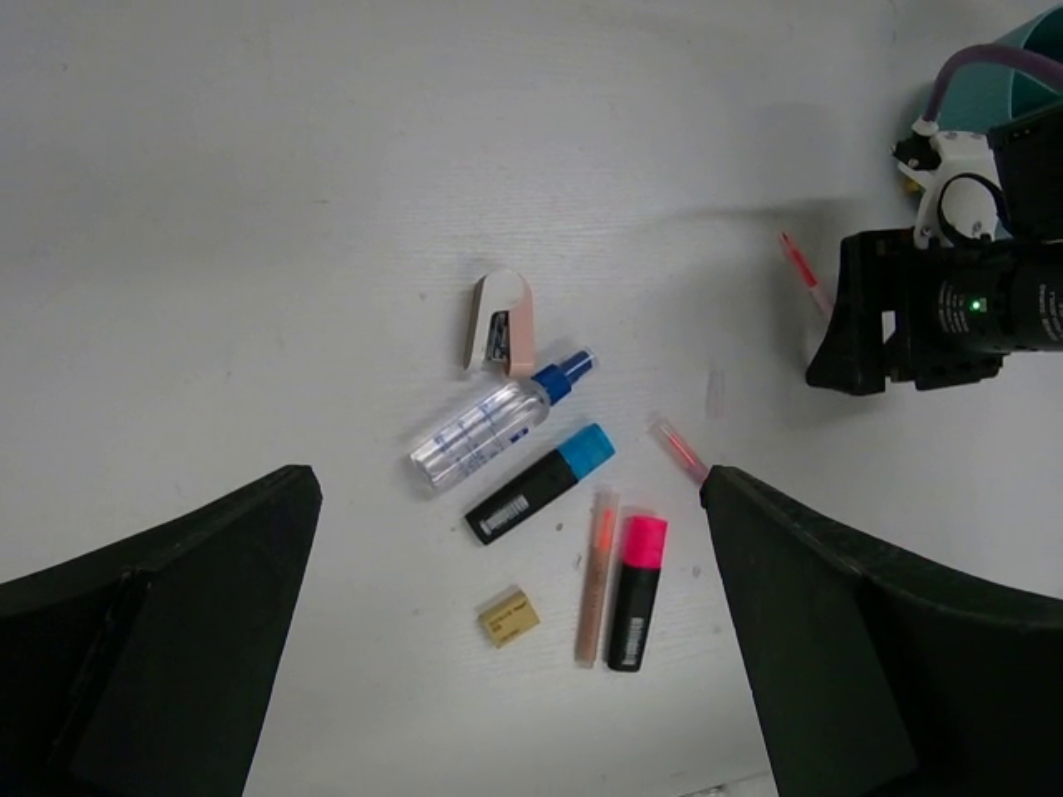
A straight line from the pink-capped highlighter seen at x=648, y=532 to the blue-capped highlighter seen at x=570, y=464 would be 7.3cm long.
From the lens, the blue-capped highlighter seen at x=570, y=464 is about 41.7cm away.
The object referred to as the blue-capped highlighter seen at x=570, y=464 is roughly 10.4cm long.
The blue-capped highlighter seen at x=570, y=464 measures 2.6cm across.
